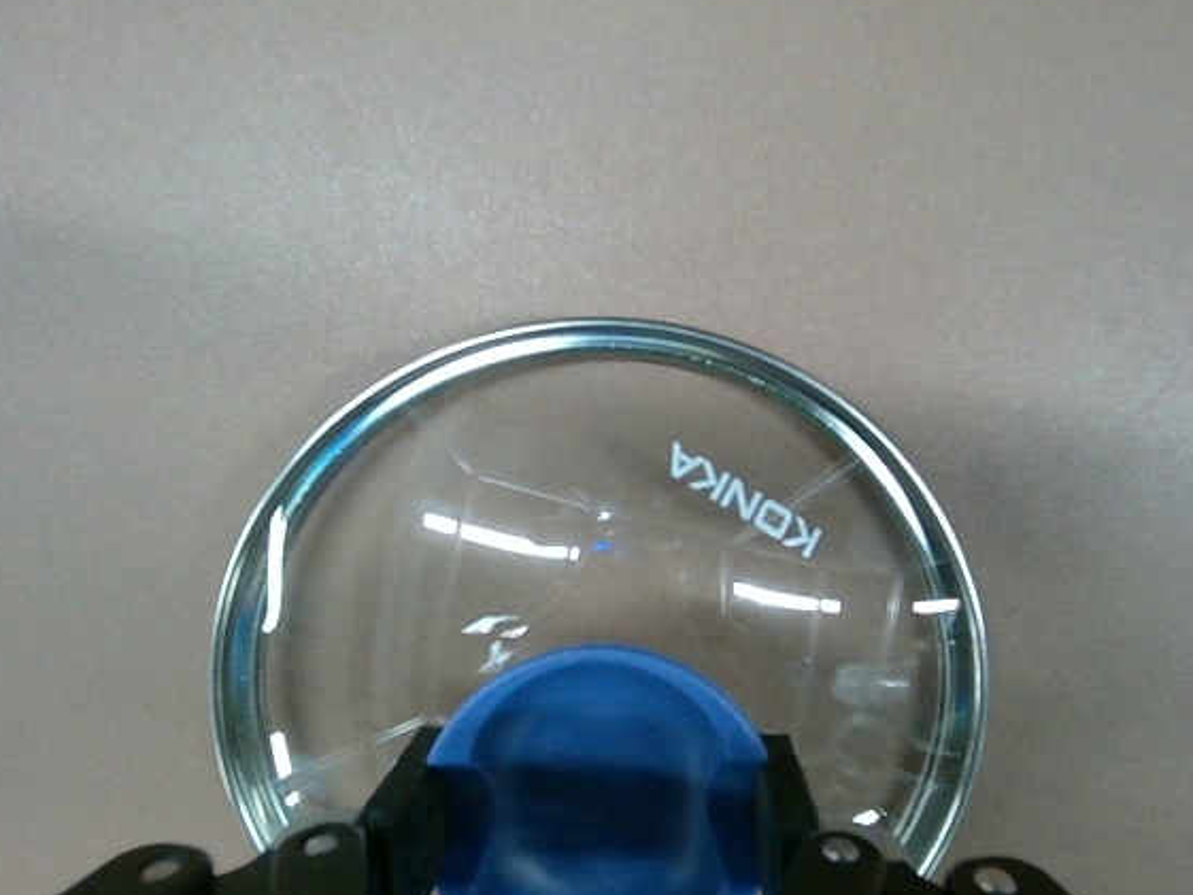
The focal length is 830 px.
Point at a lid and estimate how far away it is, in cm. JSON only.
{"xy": [632, 483], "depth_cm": 18.2}
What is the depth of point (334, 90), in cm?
17.5
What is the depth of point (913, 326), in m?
0.182
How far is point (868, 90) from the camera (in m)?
0.174
